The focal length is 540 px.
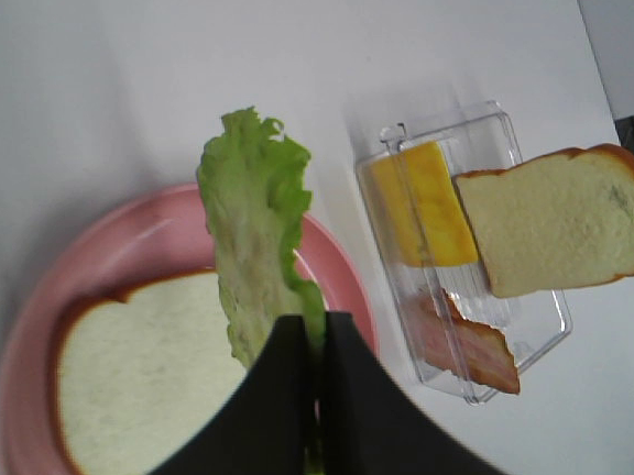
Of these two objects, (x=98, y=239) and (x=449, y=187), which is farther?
(x=449, y=187)

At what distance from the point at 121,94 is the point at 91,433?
0.589 ft

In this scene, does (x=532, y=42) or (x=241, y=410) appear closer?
(x=241, y=410)

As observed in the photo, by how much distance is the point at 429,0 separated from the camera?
1.562ft

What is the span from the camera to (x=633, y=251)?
0.38m

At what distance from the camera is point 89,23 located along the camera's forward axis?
0.988 ft

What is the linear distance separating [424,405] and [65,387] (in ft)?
0.85

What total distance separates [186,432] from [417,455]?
9.18 inches

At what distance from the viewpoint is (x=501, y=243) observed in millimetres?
444

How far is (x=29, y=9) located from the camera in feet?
0.93

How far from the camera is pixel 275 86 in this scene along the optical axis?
0.37m

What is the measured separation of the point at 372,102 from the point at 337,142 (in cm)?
5.2

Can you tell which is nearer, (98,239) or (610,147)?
(98,239)

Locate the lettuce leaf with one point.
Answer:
(254,246)

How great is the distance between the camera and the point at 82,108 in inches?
11.52

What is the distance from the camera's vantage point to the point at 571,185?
39.4 centimetres

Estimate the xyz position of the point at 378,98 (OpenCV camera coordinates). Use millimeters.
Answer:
(48, -110, 423)

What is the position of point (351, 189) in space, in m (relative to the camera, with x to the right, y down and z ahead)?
(0.025, -0.035, 0.396)
